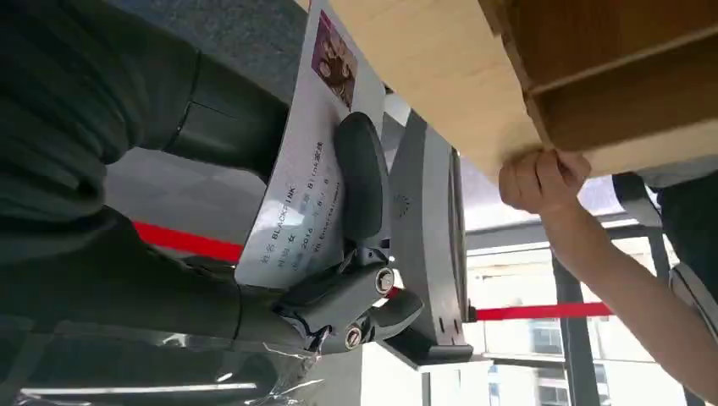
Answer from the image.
Prompt: quick q: pixel [436, 90] under 40 centimetres from the cam? (yes/no)
Response: Yes.

Prompt: Pixel [592, 90] and pixel [538, 158]: which one is nearer to the camera?
Response: Pixel [592, 90].

Prompt: depth from camera for pixel [427, 330]
Response: 116.2 centimetres.

Prompt: Distance of pixel [599, 112] from camera < 7 centimetres? (yes/no)
Response: No.

Prompt: From this vantage point, how far off is pixel [484, 52]?
Response: 29.5 centimetres.

Prompt: distance camera pixel [642, 18]
Response: 12.9 centimetres.

Prompt: Pixel [484, 52] and pixel [599, 112]: distance?
Response: 16.4 centimetres.

